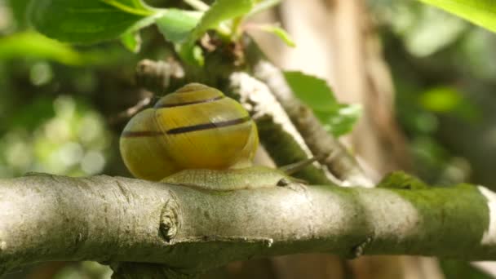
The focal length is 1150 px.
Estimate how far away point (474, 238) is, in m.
0.20
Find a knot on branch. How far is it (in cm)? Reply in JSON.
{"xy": [170, 219], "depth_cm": 15.8}
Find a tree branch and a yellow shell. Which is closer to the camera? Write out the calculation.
Tree branch: at (312, 128), depth ≈ 21.3 cm
Yellow shell: at (188, 134), depth ≈ 18.7 cm
Comparison: 18.7 < 21.3
Answer: yellow shell
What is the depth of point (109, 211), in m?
0.15
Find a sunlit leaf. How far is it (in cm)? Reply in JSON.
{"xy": [324, 103], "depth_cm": 23.2}
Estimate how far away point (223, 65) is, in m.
0.21
